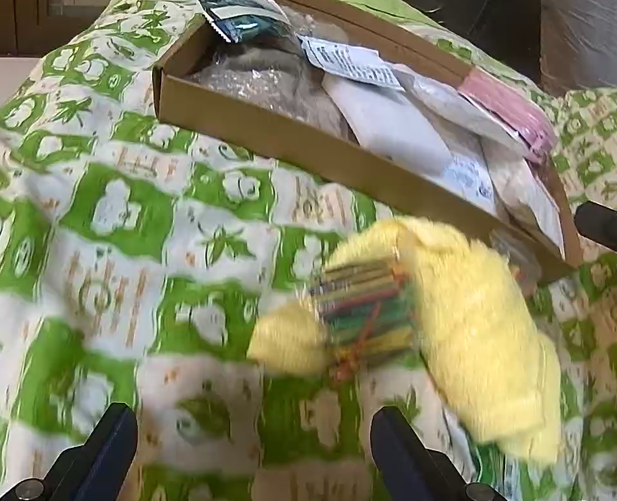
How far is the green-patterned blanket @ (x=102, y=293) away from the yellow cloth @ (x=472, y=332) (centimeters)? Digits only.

15.5

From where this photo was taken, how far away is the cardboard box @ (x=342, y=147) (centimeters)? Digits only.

20.6

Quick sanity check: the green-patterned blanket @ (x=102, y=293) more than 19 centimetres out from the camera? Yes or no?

No

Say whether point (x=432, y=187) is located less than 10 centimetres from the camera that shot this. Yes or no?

No

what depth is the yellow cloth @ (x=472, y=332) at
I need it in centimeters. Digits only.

16.5

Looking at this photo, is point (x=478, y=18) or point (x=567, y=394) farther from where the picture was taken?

point (x=478, y=18)

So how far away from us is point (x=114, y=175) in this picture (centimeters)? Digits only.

15.4

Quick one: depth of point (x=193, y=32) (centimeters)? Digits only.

20.6

